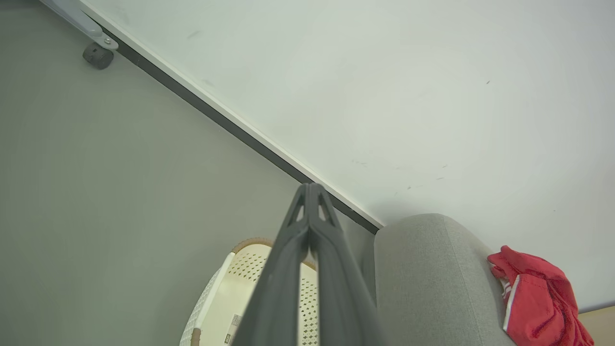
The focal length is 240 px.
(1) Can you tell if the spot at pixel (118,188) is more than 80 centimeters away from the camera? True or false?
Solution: false
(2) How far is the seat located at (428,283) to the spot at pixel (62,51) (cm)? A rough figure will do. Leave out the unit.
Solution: 102
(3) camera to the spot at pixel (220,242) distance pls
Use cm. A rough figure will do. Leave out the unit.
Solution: 54
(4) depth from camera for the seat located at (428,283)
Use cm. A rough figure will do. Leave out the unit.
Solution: 53
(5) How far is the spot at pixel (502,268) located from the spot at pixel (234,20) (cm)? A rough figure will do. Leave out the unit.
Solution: 86
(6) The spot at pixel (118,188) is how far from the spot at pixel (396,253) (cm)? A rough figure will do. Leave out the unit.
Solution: 68
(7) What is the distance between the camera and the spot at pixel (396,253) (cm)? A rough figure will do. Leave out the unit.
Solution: 65
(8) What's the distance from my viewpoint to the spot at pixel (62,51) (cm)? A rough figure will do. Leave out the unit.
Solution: 51
